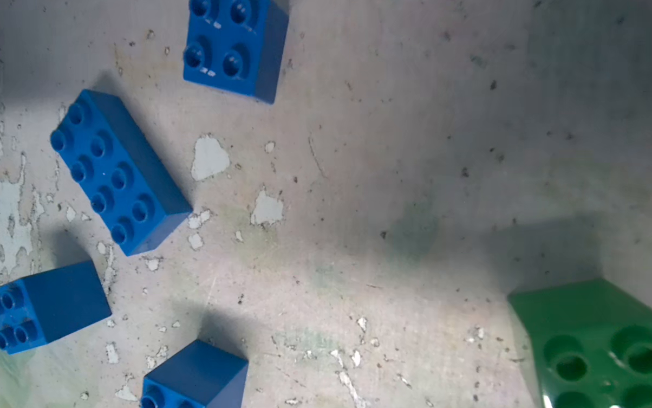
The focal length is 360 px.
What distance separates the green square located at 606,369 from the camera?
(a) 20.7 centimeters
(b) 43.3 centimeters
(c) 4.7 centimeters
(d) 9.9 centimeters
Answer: d
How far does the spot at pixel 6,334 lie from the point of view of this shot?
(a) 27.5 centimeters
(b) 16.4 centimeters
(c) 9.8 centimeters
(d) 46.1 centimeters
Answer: b
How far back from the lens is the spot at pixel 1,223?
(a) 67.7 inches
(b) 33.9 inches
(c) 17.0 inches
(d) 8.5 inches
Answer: d
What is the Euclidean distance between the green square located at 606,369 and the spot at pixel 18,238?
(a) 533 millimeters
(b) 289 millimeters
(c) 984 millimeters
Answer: b
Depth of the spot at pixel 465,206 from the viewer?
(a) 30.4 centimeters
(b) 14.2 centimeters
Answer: b
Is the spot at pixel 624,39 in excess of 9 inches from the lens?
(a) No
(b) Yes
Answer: a
